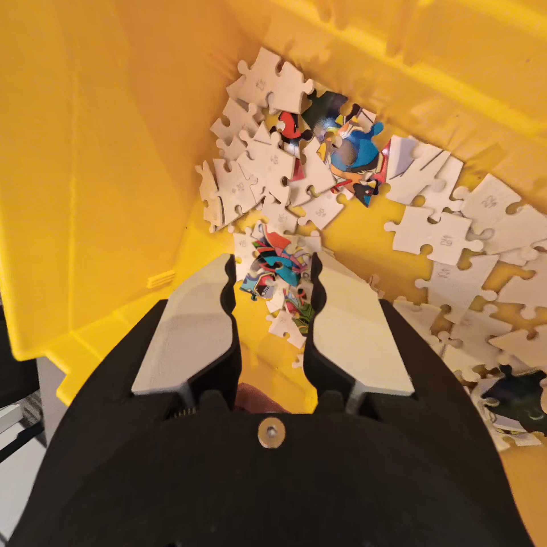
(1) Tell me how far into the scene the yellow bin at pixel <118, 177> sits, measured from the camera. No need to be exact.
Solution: 11 centimetres
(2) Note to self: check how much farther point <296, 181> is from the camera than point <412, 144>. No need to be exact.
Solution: 3 centimetres
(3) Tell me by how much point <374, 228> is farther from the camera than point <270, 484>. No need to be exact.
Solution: 9 centimetres
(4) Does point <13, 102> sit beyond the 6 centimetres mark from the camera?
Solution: Yes
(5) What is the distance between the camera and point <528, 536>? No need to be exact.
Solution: 4 centimetres
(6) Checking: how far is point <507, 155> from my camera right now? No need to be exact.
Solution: 8 centimetres
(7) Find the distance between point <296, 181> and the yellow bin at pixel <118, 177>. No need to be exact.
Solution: 9 centimetres
